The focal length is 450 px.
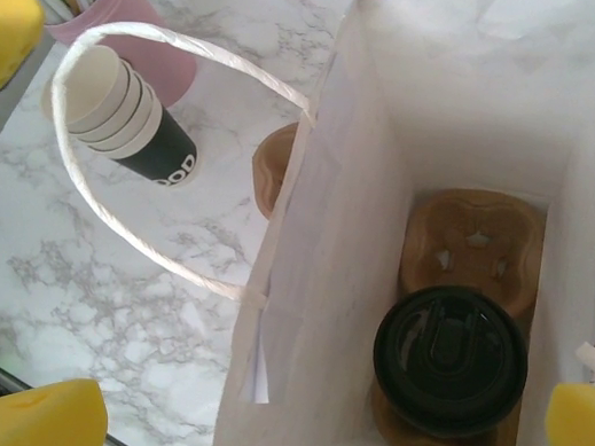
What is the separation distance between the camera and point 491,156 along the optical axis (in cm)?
30.1

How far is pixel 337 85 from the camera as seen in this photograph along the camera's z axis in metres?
0.20

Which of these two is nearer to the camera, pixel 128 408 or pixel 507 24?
pixel 507 24

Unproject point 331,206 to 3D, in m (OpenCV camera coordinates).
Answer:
(0.017, -0.008, 0.219)

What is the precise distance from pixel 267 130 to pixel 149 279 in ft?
0.71

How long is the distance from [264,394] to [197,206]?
389 millimetres

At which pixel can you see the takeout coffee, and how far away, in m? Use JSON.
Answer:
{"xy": [449, 359], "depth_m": 0.248}

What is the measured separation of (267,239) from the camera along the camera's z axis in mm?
173

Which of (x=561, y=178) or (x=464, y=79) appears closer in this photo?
(x=464, y=79)

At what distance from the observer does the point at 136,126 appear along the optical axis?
44.0 centimetres

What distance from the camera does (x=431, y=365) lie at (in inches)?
9.88

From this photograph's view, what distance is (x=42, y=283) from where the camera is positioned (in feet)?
1.87

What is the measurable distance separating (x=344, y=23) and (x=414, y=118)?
100 millimetres

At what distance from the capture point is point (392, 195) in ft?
1.06

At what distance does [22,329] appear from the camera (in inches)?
21.84

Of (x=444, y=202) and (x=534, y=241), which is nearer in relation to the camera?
(x=534, y=241)

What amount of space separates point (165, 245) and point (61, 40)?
248 mm

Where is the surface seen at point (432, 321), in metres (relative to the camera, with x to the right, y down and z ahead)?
(0.080, 0.058, 0.261)
